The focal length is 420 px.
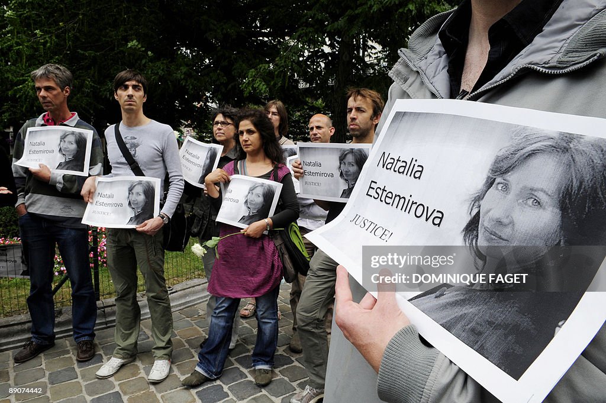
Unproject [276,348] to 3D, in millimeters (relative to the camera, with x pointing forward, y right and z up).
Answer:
(4531, -286, -1601)

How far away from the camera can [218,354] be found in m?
3.76

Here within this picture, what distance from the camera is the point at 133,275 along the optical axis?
13.1 feet

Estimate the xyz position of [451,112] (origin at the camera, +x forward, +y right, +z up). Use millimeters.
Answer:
(792, 283, 170)

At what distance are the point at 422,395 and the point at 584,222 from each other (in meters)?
0.37

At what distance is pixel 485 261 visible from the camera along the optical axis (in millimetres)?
687

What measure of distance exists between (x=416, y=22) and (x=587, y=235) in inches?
379

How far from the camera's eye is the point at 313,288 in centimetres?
344

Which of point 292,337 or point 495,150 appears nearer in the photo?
point 495,150

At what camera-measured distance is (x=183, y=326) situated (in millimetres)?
4973

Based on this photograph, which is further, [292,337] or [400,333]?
[292,337]

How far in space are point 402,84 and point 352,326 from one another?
25.1 inches

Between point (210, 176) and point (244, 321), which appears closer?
point (210, 176)

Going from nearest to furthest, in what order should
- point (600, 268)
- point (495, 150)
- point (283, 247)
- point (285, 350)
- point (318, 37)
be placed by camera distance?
1. point (600, 268)
2. point (495, 150)
3. point (283, 247)
4. point (285, 350)
5. point (318, 37)

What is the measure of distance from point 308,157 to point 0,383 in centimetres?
341

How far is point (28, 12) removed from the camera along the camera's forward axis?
9.27 meters

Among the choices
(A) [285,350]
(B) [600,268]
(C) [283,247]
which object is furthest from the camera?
(A) [285,350]

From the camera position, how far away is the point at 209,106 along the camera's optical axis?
1330 cm

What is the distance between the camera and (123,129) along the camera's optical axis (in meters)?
3.82

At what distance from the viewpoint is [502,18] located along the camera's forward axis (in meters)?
0.93

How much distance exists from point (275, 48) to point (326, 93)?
6.82 feet

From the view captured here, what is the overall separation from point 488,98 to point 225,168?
3341 mm

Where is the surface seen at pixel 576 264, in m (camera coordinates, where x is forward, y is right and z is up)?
(0.61, 0.40, -0.09)
